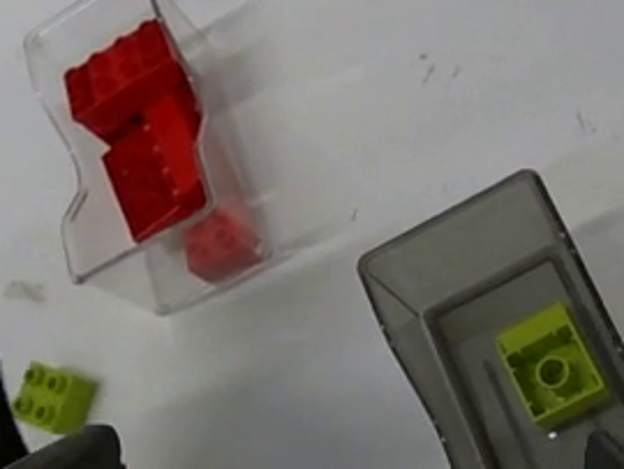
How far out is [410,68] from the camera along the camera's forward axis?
472 millimetres

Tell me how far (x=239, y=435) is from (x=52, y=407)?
0.102 metres

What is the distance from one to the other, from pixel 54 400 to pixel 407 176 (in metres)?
0.212

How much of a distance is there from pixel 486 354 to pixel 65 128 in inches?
10.77

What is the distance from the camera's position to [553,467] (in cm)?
36.1

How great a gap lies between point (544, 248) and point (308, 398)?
5.10 inches

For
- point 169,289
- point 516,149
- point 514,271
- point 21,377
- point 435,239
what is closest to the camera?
point 435,239

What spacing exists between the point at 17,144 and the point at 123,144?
0.113 metres

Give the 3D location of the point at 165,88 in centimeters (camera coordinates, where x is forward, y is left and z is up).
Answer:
(48.7, 7.5, 7.4)

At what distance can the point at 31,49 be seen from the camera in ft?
1.659

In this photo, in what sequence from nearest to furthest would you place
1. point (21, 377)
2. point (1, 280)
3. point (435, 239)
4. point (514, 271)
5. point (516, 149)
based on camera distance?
point (435, 239), point (514, 271), point (516, 149), point (21, 377), point (1, 280)

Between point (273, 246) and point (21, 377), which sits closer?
point (273, 246)

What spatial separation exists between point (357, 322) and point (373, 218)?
0.053 m

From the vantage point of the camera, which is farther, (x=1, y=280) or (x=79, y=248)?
(x=1, y=280)

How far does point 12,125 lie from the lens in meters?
0.588

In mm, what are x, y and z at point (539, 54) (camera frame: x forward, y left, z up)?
(441, -110, 86)

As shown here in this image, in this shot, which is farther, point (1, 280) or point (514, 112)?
point (1, 280)

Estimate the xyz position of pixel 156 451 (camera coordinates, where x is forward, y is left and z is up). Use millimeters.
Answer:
(451, 78, -109)

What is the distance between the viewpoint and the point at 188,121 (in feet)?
1.575

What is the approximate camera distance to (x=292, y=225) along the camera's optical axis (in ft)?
1.533

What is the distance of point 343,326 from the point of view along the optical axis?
0.432 meters

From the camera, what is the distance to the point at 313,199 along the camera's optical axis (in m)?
0.467

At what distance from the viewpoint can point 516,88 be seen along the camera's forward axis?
44.0cm
